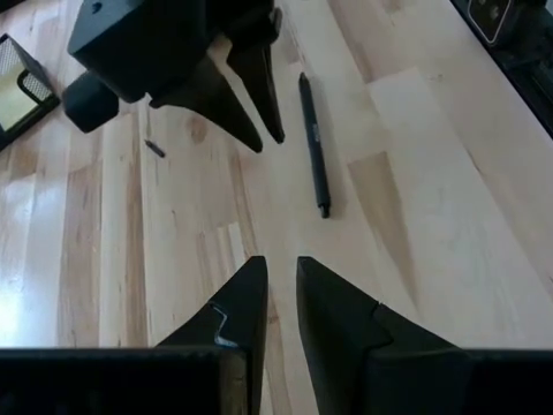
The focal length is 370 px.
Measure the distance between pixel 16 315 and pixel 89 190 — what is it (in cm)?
13.0

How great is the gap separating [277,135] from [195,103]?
0.210ft

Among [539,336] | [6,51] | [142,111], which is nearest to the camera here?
[539,336]

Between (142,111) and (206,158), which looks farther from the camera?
(142,111)

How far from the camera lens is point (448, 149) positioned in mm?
278

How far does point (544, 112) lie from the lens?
10.59 inches

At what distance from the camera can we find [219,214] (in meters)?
0.31

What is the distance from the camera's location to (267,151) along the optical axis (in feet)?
1.05

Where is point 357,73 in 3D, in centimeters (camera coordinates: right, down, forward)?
(7.0, -11.7, 33.1)

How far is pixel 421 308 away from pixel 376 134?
0.14 m

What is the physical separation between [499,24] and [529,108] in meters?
0.07

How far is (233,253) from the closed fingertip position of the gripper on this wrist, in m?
0.18

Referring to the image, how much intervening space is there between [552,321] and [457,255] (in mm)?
58

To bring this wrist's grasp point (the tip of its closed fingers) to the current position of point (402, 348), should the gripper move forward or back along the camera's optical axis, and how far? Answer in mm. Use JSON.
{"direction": "back", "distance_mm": 51}

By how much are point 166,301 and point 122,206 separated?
0.11 metres

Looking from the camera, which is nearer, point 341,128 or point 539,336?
point 539,336

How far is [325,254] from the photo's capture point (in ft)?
0.88

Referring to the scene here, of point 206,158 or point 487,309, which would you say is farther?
point 206,158

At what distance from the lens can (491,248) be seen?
0.24m

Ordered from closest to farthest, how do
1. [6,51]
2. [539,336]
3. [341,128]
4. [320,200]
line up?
[539,336] < [320,200] < [341,128] < [6,51]

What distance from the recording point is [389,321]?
2.70 inches

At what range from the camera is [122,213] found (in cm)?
33.5

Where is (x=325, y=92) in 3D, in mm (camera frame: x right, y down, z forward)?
(42, -101, 331)

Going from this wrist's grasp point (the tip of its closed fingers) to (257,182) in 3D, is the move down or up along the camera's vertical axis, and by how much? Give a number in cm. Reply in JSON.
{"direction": "up", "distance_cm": 4.1}

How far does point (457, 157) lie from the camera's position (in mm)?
273

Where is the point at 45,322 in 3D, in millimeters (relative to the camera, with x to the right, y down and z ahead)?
(-200, 99, 307)

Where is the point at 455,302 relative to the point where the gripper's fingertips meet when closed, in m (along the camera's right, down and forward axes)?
(0.106, 0.038, 0.123)
